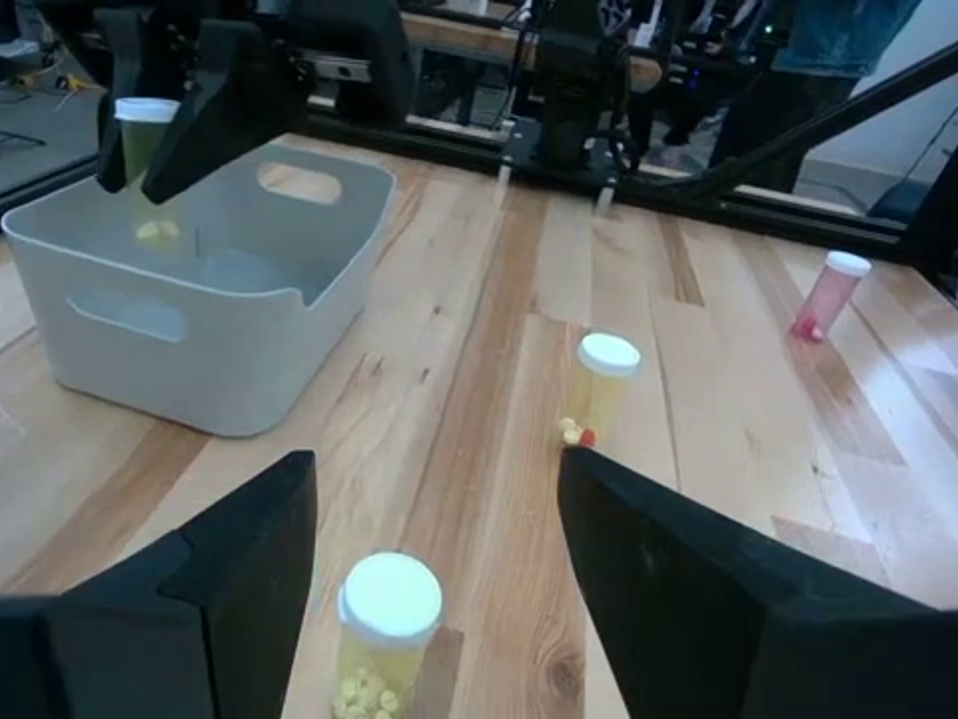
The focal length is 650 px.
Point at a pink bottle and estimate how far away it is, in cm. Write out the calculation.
Pixel: (845, 270)
Endpoints: (810, 339), (852, 255)
Apparent span = √((852 − 810)² + (339 − 255)²) = 94 px
Physical span ≈ 6.6 cm
Distance = focal length × physical span / apparent span = 650 × 6.6 / 94 = 45.6 cm
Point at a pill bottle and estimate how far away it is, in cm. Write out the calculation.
Pixel: (392, 596)
Endpoints: (341, 634), (429, 639)
Apparent span = √((429 − 341)² + (639 − 634)²) = 88 px
Physical span ≈ 2.5 cm
Distance = focal length × physical span / apparent span = 650 × 2.5 / 88 = 18.5 cm
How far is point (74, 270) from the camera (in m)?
0.266
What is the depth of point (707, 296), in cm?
52.4
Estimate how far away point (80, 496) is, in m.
0.271
